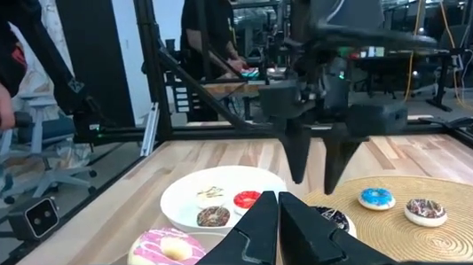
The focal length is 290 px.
Input: narrower than 0.03 meters, the tiny blue donut? True or false?
Output: false
Input: Along the viewing direction, how far away is the tiny blue donut? Report lengths in m. Number only.
Output: 0.422
